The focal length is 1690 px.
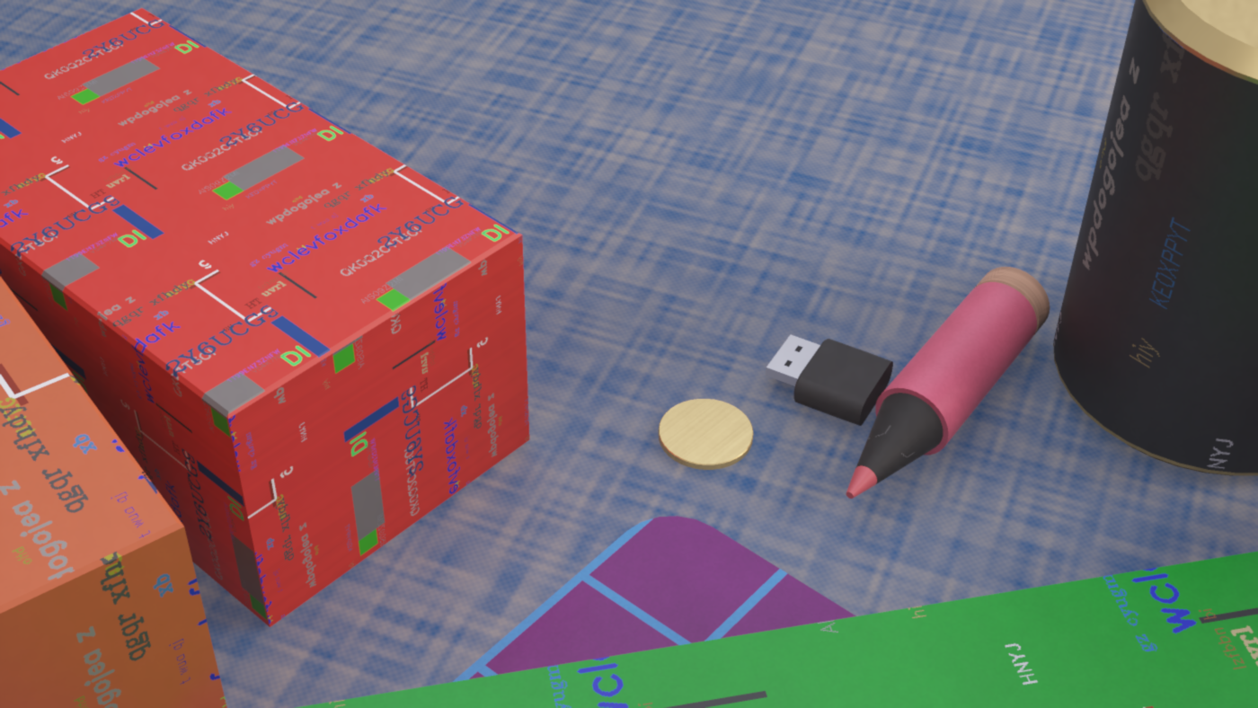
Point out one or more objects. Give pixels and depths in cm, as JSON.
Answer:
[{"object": "coin", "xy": [705, 434], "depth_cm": 40.0}, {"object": "marker", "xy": [952, 374], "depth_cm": 39.3}]

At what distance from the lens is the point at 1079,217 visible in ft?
1.540

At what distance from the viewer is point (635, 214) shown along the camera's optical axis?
1.534ft

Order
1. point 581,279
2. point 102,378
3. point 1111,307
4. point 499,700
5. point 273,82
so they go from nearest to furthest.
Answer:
1. point 499,700
2. point 102,378
3. point 1111,307
4. point 581,279
5. point 273,82

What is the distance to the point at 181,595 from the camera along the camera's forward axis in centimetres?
29.1

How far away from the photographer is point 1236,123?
33.5 cm

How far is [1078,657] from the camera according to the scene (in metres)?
0.321

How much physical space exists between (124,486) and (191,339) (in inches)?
1.99

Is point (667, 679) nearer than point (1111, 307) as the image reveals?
Yes

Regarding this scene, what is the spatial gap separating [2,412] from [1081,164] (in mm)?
314

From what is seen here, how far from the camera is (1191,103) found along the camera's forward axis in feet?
1.116

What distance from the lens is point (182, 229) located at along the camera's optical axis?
1.173 ft

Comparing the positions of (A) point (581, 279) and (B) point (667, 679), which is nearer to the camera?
(B) point (667, 679)

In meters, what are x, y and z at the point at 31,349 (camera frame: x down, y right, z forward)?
(-0.001, -0.111, 0.313)

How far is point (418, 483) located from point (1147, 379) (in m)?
0.166

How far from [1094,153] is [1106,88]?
1.44 inches

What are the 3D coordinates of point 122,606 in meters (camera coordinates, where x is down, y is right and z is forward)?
(0.042, -0.085, 0.284)

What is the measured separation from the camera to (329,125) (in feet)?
1.271
